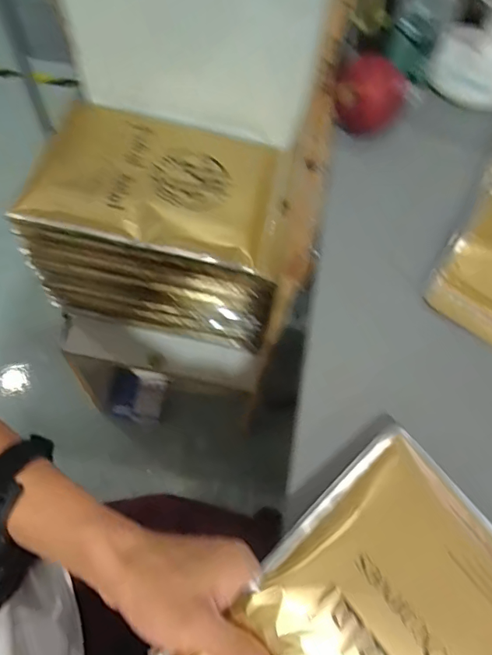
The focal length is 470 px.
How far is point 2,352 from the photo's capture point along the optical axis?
6.114 feet

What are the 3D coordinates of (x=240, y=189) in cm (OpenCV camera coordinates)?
(-0.7, -19.7, 66.3)

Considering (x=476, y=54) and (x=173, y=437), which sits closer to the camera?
(x=476, y=54)

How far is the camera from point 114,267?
66.8 cm

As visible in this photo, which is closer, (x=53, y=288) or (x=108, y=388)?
(x=53, y=288)

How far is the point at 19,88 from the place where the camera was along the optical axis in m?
1.583

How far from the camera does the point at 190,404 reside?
1.043 metres

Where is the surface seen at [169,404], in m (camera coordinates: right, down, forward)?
(-0.174, 0.175, 1.055)

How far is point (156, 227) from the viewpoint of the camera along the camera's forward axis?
613 millimetres

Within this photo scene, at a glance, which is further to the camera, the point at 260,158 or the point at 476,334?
the point at 260,158

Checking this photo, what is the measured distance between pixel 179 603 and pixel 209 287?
0.446 m

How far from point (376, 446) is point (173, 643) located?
0.631ft

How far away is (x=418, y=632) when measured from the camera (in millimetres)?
294

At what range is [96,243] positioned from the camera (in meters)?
0.629

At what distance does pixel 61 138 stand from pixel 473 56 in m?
0.543

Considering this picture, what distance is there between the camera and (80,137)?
638 mm

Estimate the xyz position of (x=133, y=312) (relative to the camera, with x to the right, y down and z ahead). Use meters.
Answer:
(-0.187, -0.025, 0.773)

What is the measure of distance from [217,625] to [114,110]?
673mm

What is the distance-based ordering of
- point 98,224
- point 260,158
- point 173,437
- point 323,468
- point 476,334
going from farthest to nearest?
point 173,437
point 260,158
point 98,224
point 476,334
point 323,468

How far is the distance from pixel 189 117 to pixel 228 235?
0.243 meters

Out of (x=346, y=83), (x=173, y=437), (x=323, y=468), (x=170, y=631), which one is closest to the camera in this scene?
(x=170, y=631)

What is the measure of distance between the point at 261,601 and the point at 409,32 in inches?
22.85

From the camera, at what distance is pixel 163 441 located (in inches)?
41.01
